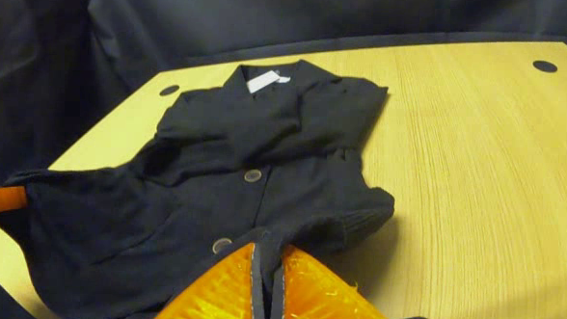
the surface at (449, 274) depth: 22 centimeters
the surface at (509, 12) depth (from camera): 65 centimeters
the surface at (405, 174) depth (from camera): 33 centimeters
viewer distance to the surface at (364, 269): 25 centimeters
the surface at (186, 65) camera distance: 107 centimeters
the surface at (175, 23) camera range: 96 centimeters
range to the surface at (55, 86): 87 centimeters
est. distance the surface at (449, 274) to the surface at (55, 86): 119 centimeters
